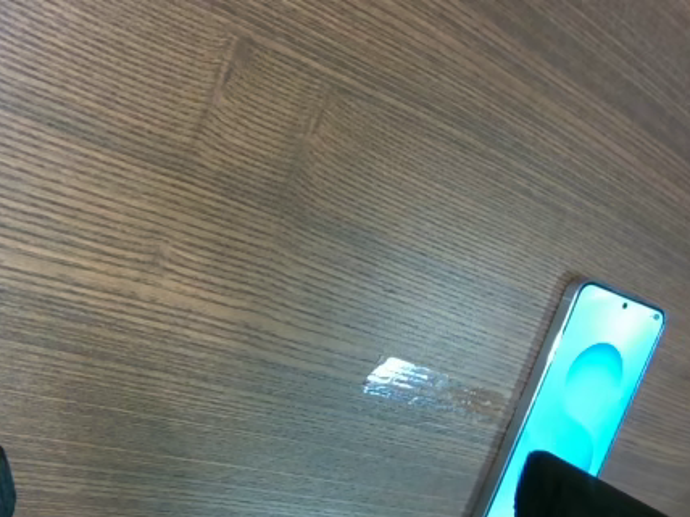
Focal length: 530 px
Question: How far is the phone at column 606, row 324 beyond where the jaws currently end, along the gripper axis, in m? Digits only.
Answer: 0.153

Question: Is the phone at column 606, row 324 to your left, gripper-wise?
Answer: no

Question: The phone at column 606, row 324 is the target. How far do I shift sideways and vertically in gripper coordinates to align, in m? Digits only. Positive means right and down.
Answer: [0.165, 0.055]

